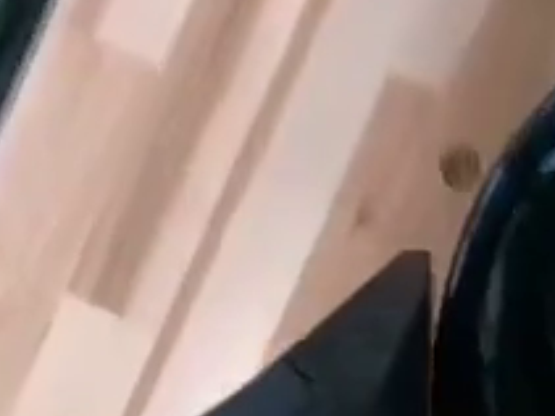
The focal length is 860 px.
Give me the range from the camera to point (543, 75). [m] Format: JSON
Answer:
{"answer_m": 0.337}
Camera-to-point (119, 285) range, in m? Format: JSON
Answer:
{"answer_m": 0.379}
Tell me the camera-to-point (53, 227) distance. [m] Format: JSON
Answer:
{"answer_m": 0.384}
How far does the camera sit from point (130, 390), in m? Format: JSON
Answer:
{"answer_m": 0.379}
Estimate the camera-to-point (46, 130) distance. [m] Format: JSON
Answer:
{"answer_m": 0.383}
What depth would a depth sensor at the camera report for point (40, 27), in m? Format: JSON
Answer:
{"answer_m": 0.383}
